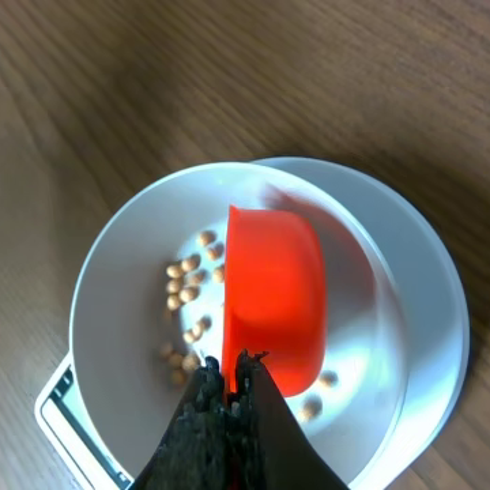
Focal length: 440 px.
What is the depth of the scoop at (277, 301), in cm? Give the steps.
Physical span ≈ 3.0 cm
Edges: (225, 299), (326, 303)
Span in pixels = √((326 − 225)² + (303 − 299)²) = 101 px
Depth = focal length × physical span / span in pixels = 440 × 3.0 / 101 = 13.1 cm
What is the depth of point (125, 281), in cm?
18.5
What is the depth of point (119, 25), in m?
0.281
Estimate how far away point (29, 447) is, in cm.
27.6
